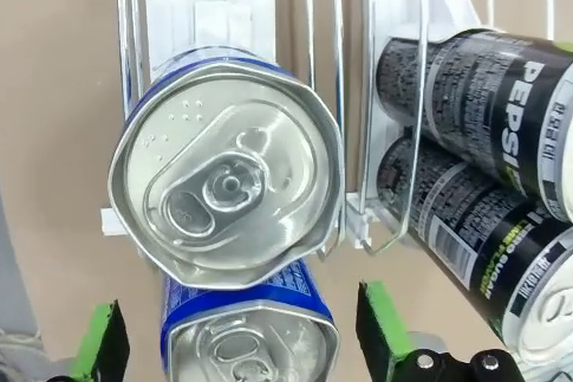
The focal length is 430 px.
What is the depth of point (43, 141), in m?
0.23
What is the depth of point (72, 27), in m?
0.20
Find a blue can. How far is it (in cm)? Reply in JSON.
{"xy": [227, 174], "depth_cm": 8.7}
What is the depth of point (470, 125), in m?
0.14
